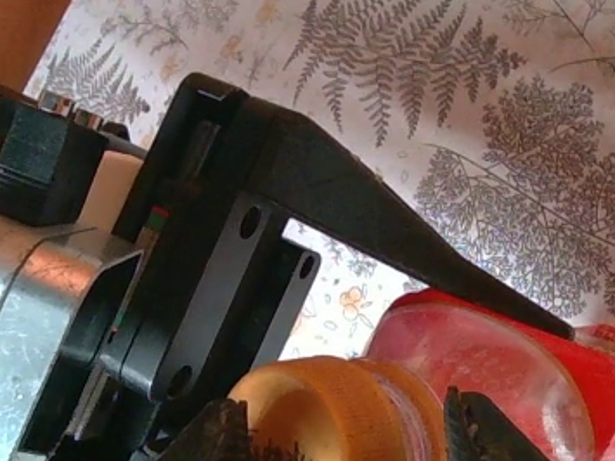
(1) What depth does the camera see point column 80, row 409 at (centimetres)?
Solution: Approximately 15.8 cm.
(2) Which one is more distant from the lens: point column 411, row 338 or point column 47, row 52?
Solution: Point column 47, row 52.
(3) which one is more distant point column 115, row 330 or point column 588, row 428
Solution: Point column 115, row 330.
